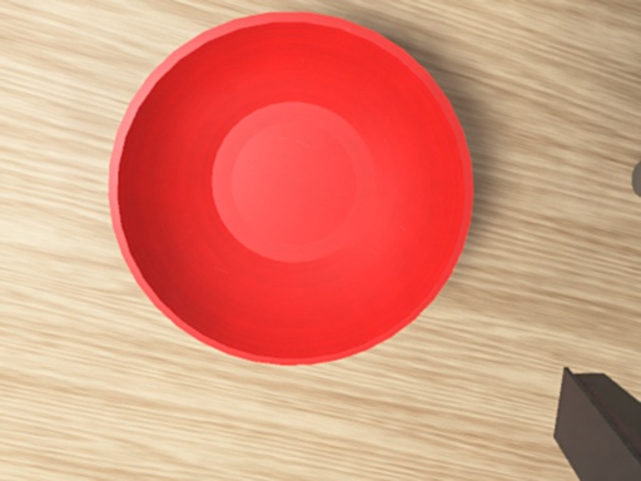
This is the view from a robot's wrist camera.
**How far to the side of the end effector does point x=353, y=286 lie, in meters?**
Looks like 0.023 meters right.

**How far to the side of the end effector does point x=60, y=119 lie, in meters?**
Looks like 0.094 meters left.

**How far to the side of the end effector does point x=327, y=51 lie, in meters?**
Looks like 0.012 meters right.

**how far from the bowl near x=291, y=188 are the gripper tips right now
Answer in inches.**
About 5.7 inches.

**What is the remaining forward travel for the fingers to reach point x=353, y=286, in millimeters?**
Looks like 132 millimeters.

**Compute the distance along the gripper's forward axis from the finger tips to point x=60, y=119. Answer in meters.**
Still 0.146 meters.

